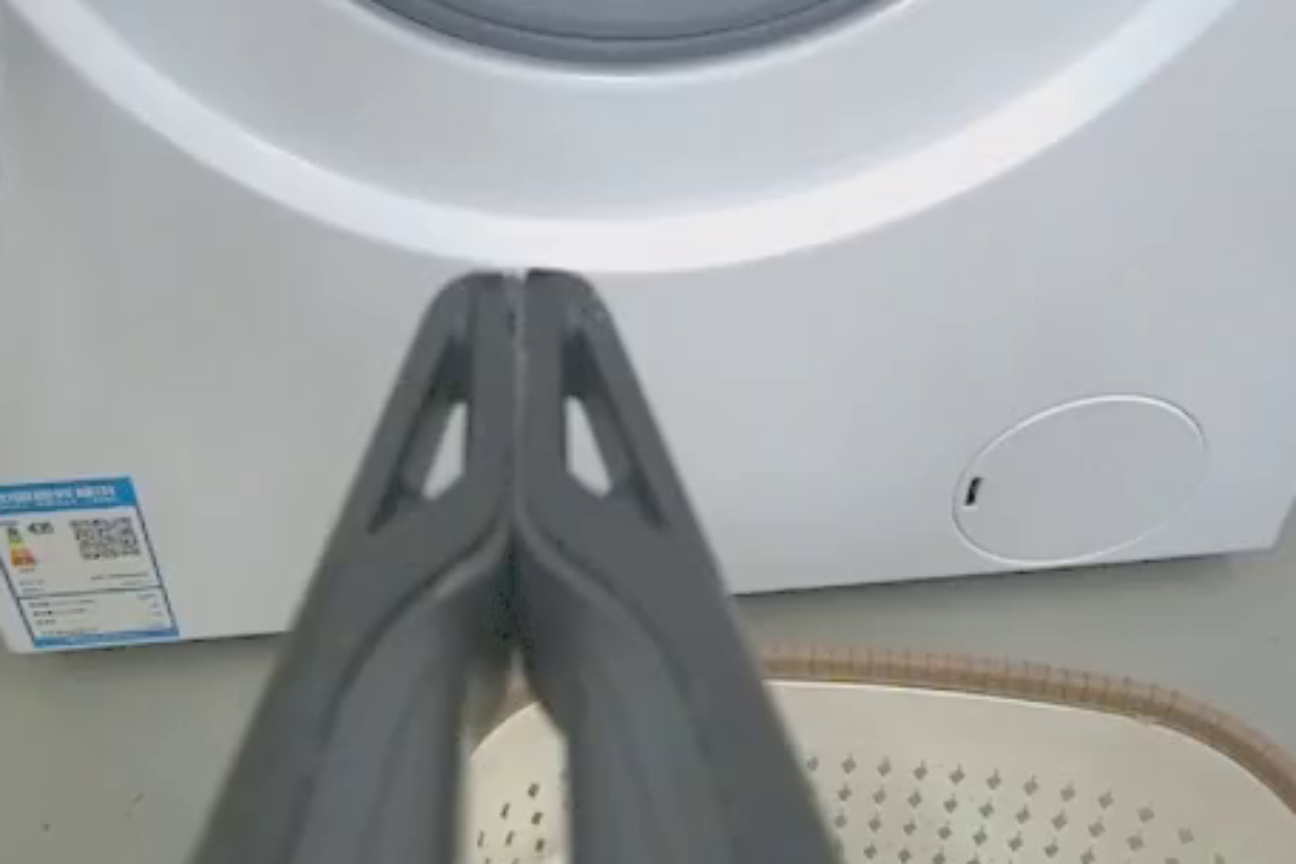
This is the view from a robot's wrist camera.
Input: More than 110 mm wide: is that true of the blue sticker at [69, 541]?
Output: no
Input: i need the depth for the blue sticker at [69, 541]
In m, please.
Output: The depth is 0.604 m.
